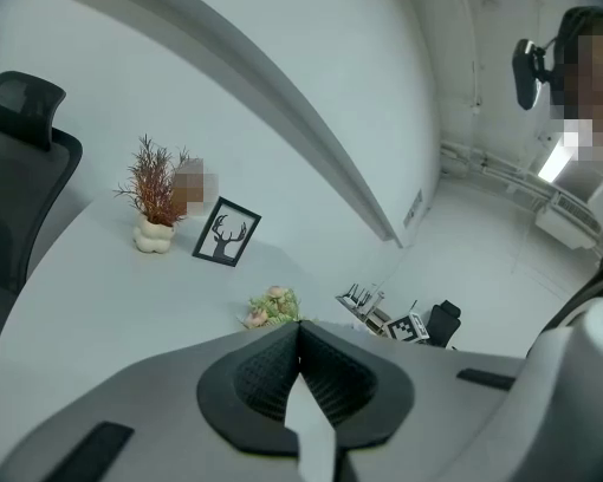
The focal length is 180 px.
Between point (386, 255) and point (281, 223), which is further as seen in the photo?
point (386, 255)

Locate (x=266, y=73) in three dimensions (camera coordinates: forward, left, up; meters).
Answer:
(0.575, 0.144, 0.709)

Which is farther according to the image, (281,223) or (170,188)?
(281,223)

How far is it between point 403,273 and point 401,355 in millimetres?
3136

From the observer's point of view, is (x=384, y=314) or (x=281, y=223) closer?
(x=281, y=223)

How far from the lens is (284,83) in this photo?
0.603m

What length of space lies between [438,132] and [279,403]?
2966 millimetres

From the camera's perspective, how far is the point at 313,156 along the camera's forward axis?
3.380 feet

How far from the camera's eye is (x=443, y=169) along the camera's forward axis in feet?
8.260

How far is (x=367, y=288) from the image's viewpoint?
2728 mm

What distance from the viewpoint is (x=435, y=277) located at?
2392mm

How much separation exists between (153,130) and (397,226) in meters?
2.413

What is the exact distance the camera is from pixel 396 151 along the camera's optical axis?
1.326 metres

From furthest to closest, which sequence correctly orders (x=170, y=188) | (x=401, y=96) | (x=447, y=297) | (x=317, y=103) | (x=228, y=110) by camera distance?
(x=447, y=297) > (x=401, y=96) > (x=317, y=103) > (x=228, y=110) > (x=170, y=188)

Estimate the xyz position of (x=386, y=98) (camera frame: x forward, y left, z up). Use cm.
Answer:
(95.5, -58.3, 97.3)

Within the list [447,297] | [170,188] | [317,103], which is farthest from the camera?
[447,297]

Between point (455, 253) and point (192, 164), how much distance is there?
334.0cm

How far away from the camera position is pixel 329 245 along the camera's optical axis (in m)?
1.585

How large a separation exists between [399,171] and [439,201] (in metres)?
1.882

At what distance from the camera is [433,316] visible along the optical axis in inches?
83.91

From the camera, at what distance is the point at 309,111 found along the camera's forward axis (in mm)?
741

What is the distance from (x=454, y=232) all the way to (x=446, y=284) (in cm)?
85.4

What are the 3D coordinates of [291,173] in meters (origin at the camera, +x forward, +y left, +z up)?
(0.987, 0.057, 0.394)
